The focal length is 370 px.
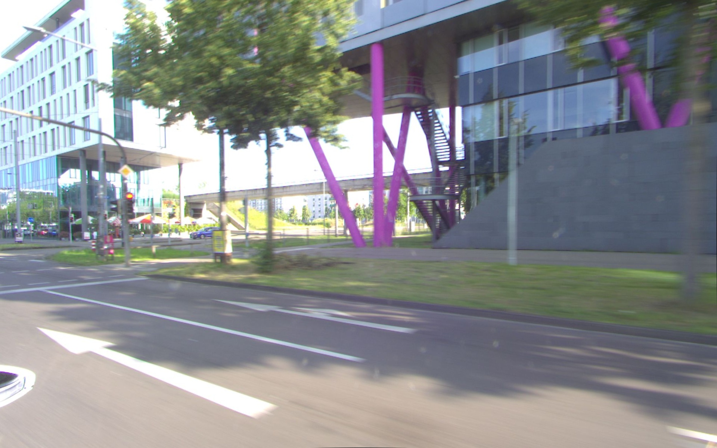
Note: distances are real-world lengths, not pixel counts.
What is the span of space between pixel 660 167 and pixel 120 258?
24.6 m

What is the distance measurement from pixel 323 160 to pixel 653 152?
1730cm

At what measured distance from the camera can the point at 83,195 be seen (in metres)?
44.7

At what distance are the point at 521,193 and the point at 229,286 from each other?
1405 centimetres

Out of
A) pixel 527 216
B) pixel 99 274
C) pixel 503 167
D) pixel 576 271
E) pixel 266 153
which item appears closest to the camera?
pixel 576 271

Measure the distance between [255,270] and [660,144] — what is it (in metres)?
16.5

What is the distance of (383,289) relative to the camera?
8718 mm

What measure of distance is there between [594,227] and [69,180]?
59.2 m

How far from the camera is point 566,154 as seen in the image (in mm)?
16670

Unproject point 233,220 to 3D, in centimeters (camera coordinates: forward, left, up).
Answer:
(7199, 2467, 204)

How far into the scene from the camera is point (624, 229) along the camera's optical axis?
15574 millimetres

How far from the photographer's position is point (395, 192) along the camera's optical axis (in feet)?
78.4

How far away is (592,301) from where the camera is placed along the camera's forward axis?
7.30m

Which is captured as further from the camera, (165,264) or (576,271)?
(165,264)

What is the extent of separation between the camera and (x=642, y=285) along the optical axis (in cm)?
892

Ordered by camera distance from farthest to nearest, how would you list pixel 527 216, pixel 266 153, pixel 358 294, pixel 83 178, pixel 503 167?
pixel 83 178, pixel 503 167, pixel 527 216, pixel 266 153, pixel 358 294

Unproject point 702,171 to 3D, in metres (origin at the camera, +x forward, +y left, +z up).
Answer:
(6.26, -5.87, 0.96)

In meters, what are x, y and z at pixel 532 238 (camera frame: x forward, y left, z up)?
(17.51, -8.29, -0.36)

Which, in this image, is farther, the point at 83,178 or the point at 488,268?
the point at 83,178

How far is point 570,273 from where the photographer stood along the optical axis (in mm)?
10608

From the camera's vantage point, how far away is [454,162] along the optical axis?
29.6 m

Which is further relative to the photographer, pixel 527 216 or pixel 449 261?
pixel 527 216

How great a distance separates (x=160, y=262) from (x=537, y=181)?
17.6 metres
